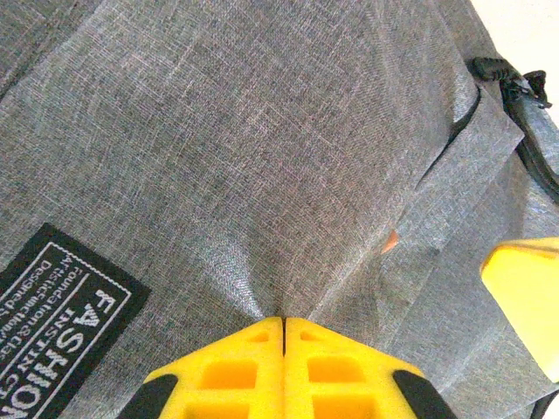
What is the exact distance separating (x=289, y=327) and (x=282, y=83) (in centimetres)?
6.4

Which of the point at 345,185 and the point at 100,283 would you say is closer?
the point at 100,283

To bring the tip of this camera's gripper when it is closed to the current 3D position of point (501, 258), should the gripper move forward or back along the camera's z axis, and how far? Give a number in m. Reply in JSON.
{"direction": "forward", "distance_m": 0.026}

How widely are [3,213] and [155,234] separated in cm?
3.3

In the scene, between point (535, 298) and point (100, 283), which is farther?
point (535, 298)

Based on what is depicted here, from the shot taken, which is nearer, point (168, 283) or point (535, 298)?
point (168, 283)

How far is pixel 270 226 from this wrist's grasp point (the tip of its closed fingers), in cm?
3.0

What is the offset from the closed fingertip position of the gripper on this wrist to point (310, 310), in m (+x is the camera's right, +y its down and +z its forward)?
(0.007, -0.006, 0.006)

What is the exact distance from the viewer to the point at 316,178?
99 millimetres

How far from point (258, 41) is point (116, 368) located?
0.091m

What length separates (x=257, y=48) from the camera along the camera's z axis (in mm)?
92

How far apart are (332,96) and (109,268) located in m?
0.075

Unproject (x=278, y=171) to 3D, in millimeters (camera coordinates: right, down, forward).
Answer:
(0, -10, 94)

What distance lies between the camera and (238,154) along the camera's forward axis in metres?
0.090

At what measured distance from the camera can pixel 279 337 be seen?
0.259ft

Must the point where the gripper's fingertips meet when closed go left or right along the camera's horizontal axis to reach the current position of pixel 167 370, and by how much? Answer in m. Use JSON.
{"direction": "left", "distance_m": 0.023}

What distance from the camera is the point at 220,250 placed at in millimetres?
90

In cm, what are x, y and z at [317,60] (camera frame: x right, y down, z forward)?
(1.1, -4.2, 9.7)

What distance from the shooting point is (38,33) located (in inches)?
3.23

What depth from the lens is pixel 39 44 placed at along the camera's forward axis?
0.082 meters

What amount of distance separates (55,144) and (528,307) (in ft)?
0.479

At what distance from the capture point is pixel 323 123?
0.099m

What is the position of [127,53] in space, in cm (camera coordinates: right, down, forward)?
(-3.7, -3.8, 8.4)

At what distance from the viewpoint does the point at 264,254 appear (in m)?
0.093
